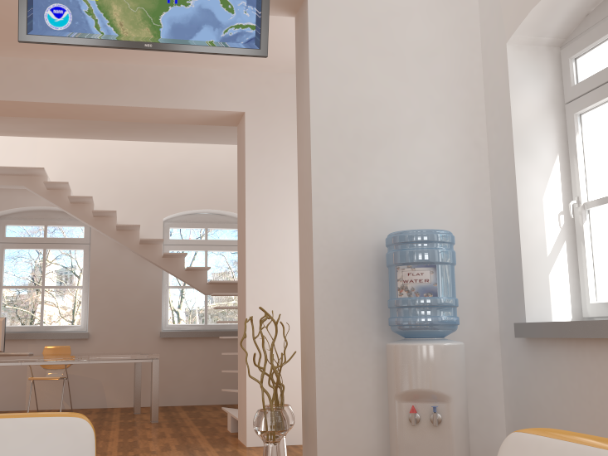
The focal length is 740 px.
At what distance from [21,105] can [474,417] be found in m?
4.65

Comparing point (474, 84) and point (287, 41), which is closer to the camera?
point (474, 84)

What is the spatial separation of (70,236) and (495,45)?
9219mm

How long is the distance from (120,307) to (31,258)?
8.89ft

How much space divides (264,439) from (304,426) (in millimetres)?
395

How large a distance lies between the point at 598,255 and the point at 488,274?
62cm

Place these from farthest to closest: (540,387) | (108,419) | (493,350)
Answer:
(108,419) > (493,350) > (540,387)

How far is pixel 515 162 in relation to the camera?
4246 mm

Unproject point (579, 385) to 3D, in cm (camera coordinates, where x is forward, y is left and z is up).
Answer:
(364, -133, -76)

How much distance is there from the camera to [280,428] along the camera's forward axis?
399cm

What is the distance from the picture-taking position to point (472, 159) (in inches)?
178

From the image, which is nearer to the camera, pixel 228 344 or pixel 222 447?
pixel 222 447

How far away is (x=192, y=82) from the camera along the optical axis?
6.71m

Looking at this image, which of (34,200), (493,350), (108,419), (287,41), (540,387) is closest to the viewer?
(540,387)

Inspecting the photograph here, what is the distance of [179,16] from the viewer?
4110mm

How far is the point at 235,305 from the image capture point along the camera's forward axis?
495 inches

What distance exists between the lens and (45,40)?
155 inches

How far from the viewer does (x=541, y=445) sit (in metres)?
2.16

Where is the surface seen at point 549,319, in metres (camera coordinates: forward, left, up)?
(4.15, -1.36, -0.51)

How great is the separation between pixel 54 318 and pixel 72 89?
6362 mm

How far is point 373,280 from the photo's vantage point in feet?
14.0

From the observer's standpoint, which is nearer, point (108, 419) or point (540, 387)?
point (540, 387)

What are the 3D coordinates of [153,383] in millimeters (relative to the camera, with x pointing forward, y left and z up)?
(8175, 1679, -1728)
